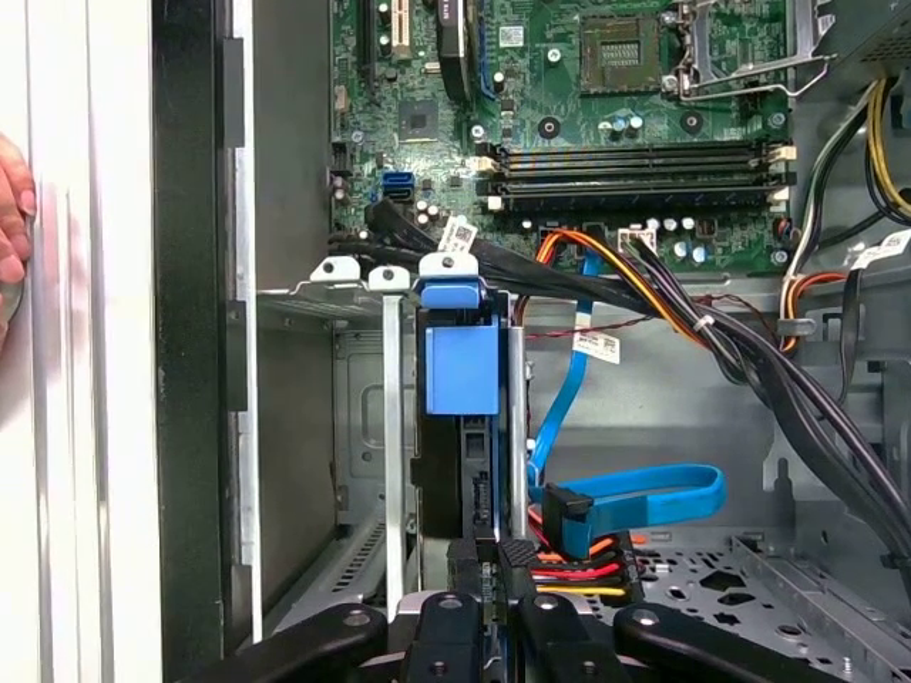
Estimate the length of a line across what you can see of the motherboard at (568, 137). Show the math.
Physical size ~ 24.3 cm
Opposite edges: (333, 137), (787, 137)
Size in pixels = 787 - 333 = 454 px
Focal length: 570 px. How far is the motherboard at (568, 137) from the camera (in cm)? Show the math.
Depth = focal length * physical size / size in pixels = 570 * 24.3 / 454 = 30.5 cm
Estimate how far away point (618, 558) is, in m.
0.177
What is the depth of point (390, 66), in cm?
31.3
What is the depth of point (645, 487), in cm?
19.8
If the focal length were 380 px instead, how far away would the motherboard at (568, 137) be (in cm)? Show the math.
Depth = focal length * physical size / size in pixels = 380 * 24.3 / 454 = 20.3 cm
